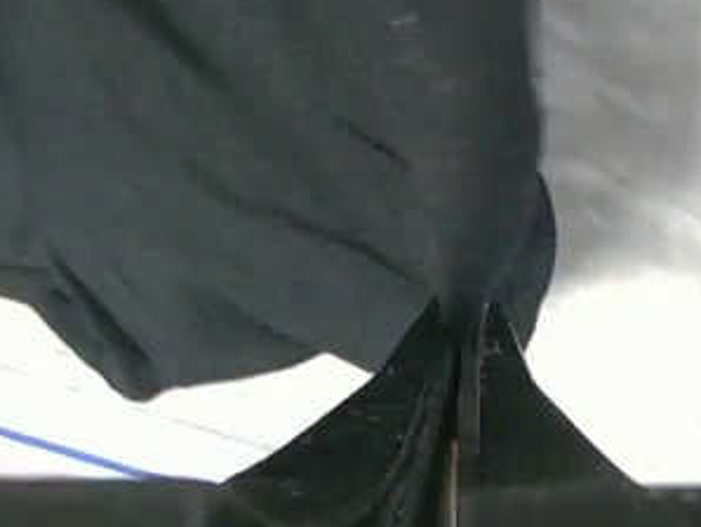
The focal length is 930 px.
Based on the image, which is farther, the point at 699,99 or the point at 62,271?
the point at 62,271

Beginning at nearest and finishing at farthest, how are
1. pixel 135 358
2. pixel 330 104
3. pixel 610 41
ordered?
pixel 610 41 < pixel 330 104 < pixel 135 358

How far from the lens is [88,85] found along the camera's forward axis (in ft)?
0.592

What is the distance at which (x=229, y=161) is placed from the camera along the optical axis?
182mm

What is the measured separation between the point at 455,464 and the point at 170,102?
10.7cm

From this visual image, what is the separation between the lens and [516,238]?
0.160 metres

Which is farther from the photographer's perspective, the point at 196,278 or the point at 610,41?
the point at 196,278

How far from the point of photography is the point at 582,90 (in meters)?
0.141

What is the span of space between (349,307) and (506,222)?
5.5 cm

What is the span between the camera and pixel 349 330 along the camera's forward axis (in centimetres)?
21.1

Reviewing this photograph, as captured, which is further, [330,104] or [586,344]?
[586,344]

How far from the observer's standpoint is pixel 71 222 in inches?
8.88

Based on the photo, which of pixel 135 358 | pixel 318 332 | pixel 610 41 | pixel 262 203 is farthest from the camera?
pixel 135 358

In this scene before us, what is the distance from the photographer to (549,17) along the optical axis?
0.132 metres

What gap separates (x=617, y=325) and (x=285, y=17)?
9.7 cm

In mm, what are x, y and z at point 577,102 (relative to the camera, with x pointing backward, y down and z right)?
(-143, -26, 36)

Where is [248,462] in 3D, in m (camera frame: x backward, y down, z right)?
(-0.351, 0.072, -0.036)

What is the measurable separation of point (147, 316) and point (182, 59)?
0.336 feet

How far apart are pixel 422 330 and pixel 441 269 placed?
38mm

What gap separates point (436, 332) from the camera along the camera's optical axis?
12.6 centimetres

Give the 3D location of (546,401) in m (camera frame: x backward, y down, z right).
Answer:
(-0.098, 0.015, 0.021)

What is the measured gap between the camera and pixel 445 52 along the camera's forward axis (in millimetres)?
139

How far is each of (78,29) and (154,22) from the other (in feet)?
0.053
